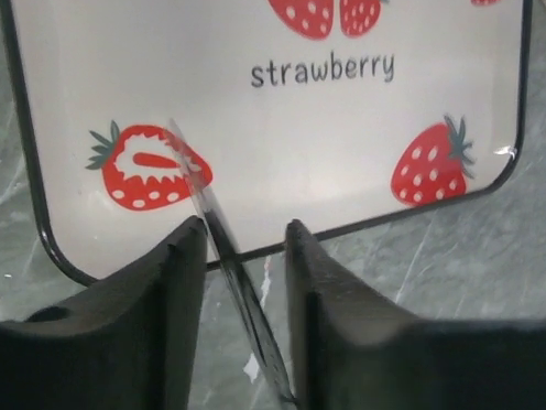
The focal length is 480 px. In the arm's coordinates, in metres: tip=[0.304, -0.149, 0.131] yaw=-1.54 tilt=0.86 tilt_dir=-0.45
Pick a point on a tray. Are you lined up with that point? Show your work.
Tray: at (304, 25)
Where the gripper would land if it went straight down: (146, 169)
Error right in the picture: about 0.097 m
Error up in the picture: about 0.081 m
Picture right, in the arm's axes = (cos(yaw), sin(yaw)) = (cos(-1.54), sin(-1.54)) = (0.031, -1.000)
Picture up, in the arm's axes = (-sin(yaw), cos(yaw)) = (1.000, 0.031)
Move = error right * picture right + error up * picture up = 0.097 * (0.031, -1.000) + 0.081 * (1.000, 0.031) = (0.084, -0.094) m
New position = tip + move = (0.304, -0.149) + (0.084, -0.094) = (0.388, -0.243) m
Distance to move = sqrt(0.084^2 + (-0.094)^2) = 0.126 m
Lined up (within 0.02 m)? 0.126 >= 0.02, so no
